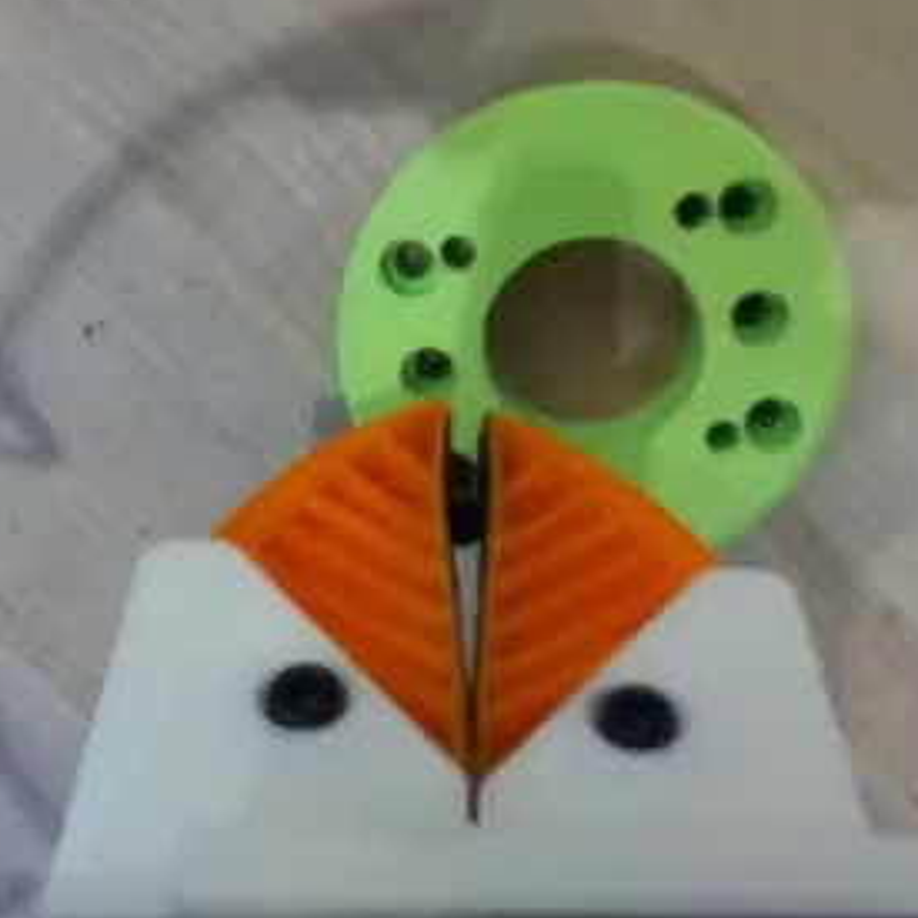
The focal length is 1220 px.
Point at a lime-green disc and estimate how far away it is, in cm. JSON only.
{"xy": [582, 161], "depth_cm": 20.6}
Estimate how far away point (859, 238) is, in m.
0.23
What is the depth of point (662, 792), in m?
0.13
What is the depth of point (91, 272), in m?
0.23
